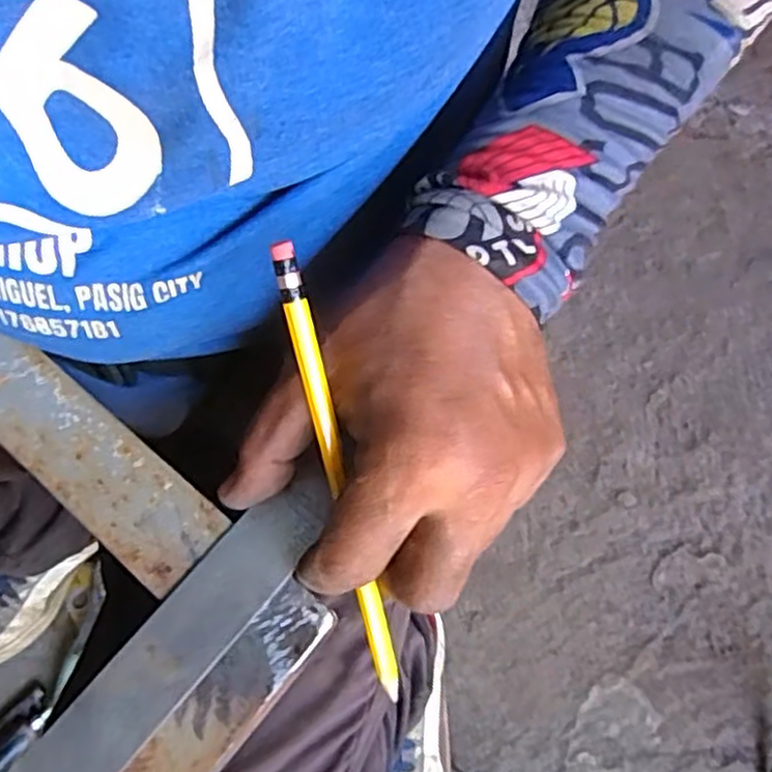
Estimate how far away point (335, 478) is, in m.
0.250
